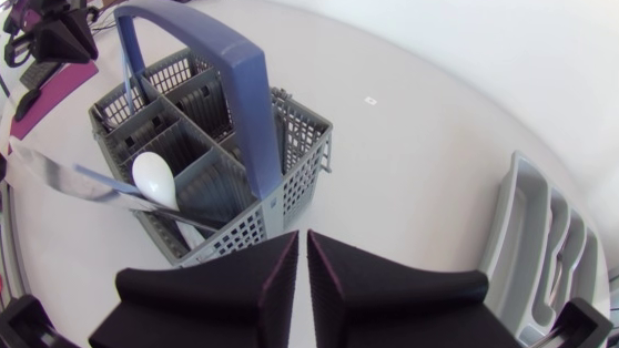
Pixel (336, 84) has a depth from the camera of 42.2 centimeters.
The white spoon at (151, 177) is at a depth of 14.2 centimeters.
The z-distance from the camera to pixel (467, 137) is 38.1 centimeters.
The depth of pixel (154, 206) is 14.5 centimeters.
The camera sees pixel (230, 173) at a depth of 18.3 centimeters.
